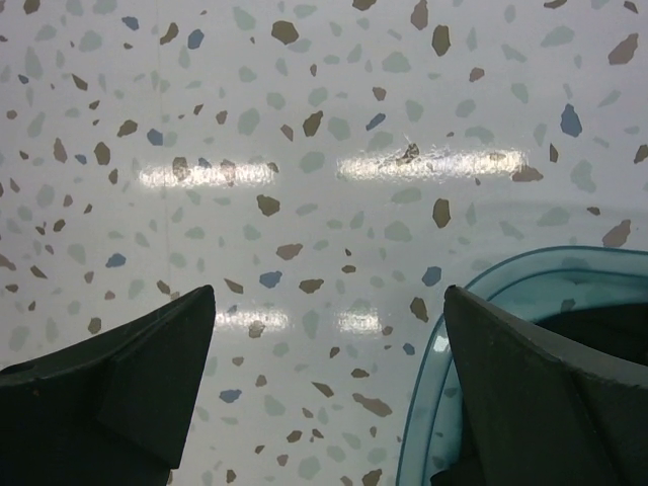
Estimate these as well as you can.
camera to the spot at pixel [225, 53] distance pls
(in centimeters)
I'd estimate 30.0 cm.

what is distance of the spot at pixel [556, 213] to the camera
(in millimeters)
It's roughly 269 mm from the lens.

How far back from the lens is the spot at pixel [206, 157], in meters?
Maybe 0.309 m.

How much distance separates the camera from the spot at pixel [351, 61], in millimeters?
That's 284 mm.

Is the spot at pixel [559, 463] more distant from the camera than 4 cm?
yes

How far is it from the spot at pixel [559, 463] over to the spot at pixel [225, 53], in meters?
Approximately 0.319 m.

